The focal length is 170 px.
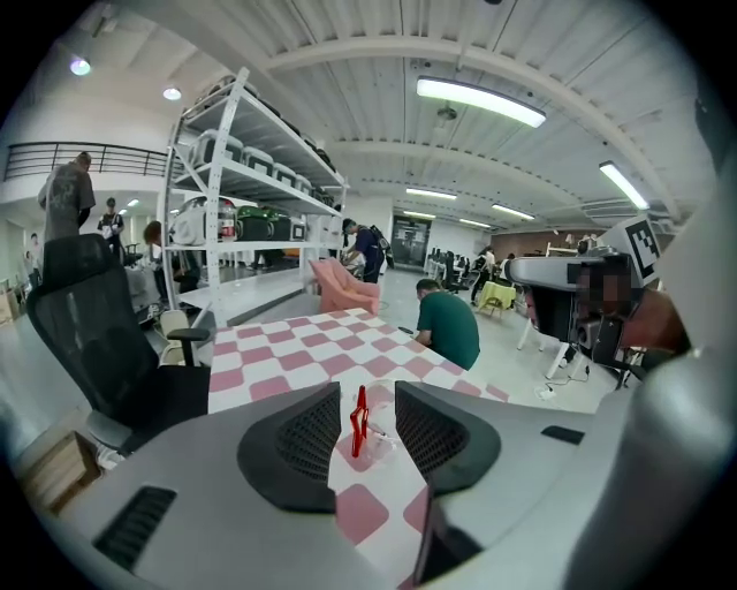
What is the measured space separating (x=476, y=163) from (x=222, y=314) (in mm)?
3774

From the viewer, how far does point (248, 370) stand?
0.36 metres

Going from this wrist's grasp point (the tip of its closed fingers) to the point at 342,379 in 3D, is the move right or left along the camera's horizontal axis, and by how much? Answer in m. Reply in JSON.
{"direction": "left", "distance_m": 0.067}

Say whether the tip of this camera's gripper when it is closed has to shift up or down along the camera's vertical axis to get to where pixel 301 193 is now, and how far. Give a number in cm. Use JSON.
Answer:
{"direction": "up", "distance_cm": 91.1}

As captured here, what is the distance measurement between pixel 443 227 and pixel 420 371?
5136mm

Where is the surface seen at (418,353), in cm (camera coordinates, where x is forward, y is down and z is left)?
(52.4, 18.0, -16.1)

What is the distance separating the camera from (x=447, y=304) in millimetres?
1222

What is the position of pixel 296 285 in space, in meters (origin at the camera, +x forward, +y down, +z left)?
(1.569, -0.107, 0.670)

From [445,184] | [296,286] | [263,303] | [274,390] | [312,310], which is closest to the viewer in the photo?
[274,390]

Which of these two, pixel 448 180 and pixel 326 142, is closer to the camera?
pixel 326 142

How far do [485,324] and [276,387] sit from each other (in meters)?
3.44

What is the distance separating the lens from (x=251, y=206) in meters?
0.98

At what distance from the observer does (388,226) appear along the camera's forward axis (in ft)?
15.62

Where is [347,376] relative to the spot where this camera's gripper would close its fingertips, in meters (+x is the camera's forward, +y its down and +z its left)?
(0.289, 0.141, 0.058)

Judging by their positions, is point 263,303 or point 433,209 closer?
point 263,303

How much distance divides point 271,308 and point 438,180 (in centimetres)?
436.0

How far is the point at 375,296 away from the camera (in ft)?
6.74

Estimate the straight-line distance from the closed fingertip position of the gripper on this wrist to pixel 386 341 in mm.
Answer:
478

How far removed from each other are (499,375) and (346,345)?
194.1cm

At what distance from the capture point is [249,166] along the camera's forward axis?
84.5cm

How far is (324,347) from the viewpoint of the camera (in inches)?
19.73

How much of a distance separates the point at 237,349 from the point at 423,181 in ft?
15.78

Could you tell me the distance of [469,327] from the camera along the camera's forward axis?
1.19 meters

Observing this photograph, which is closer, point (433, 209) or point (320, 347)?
point (320, 347)

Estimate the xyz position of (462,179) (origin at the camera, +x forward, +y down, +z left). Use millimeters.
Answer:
(3125, -2588, -2083)

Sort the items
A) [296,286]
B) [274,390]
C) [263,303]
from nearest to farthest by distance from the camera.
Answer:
[274,390]
[263,303]
[296,286]

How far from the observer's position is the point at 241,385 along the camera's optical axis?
31.0cm
